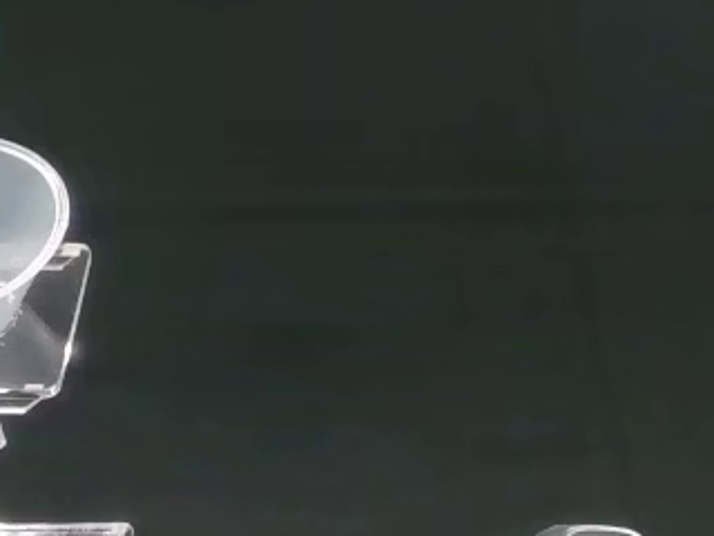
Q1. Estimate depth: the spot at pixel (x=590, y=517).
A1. 628 mm from the camera.

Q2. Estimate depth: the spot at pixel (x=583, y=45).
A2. 938 mm from the camera.

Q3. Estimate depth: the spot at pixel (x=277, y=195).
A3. 806 mm from the camera.

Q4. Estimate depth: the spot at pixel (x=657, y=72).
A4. 913 mm from the camera.

